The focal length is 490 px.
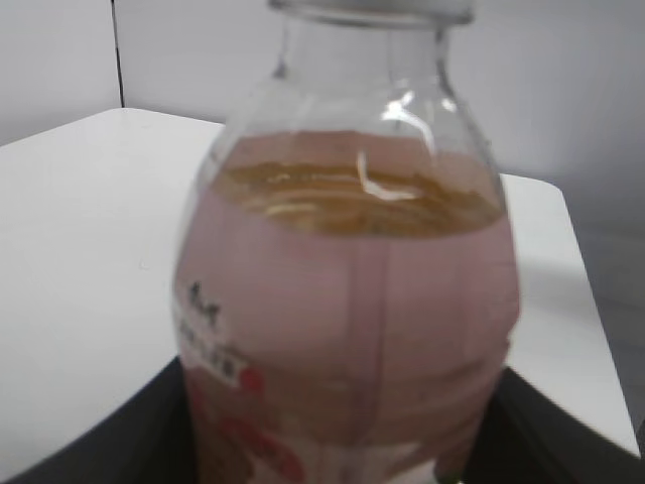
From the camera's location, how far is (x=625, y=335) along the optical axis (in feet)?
1.870

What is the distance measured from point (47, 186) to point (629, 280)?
1.928 feet

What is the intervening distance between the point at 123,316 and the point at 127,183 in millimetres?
196

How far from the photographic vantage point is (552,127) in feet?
1.692

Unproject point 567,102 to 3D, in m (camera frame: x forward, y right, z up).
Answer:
(0.500, 0.245, 0.123)

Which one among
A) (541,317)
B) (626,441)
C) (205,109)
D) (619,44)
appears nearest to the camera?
(626,441)

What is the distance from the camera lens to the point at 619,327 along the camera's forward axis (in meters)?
0.569

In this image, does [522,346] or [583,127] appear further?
[583,127]

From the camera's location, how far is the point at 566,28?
47.4cm

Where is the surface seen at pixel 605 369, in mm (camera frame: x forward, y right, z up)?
(281, 159, -81)

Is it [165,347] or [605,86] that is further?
[605,86]

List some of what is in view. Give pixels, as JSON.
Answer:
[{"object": "bottle", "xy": [353, 304]}]

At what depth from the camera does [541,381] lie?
0.268m

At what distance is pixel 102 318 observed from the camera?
0.282 meters

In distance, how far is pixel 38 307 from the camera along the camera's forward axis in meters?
0.285

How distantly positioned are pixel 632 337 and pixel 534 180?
0.712 ft

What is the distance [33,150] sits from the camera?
0.492 m

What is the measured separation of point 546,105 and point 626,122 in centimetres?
7.4
